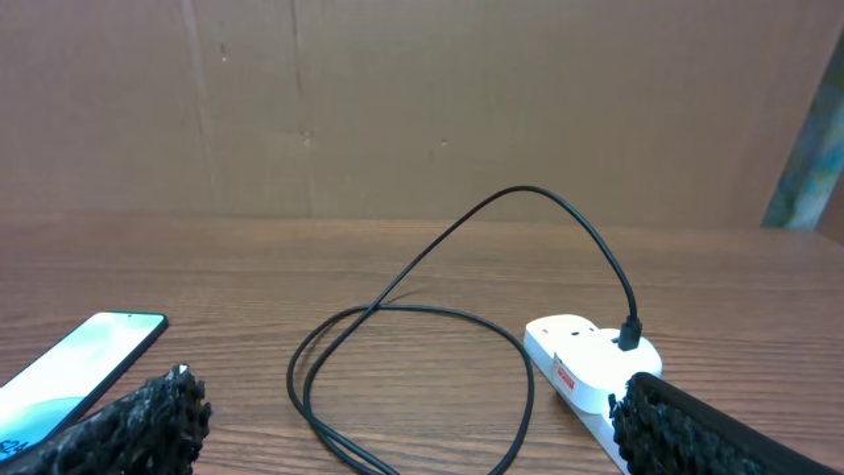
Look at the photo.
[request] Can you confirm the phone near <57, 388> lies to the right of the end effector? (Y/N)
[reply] N
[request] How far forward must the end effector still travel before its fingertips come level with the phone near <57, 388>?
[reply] The phone near <57, 388>: 0.173m.
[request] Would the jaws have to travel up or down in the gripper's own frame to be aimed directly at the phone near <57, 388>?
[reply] Shift down.
